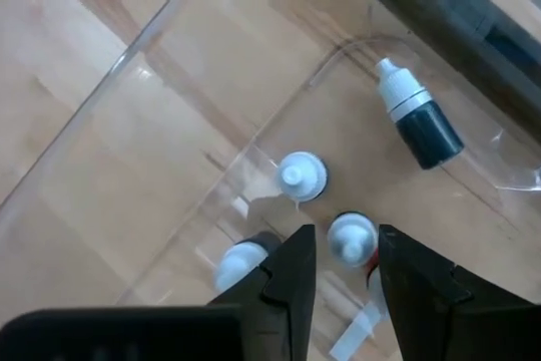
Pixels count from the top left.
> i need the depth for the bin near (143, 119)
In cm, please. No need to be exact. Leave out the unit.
16
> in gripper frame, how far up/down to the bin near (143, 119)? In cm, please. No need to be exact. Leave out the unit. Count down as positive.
-3
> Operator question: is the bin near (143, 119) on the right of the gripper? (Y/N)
N
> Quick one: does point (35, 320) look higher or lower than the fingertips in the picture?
lower
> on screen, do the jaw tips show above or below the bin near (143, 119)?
below
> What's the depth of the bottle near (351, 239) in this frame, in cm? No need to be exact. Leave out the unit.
10
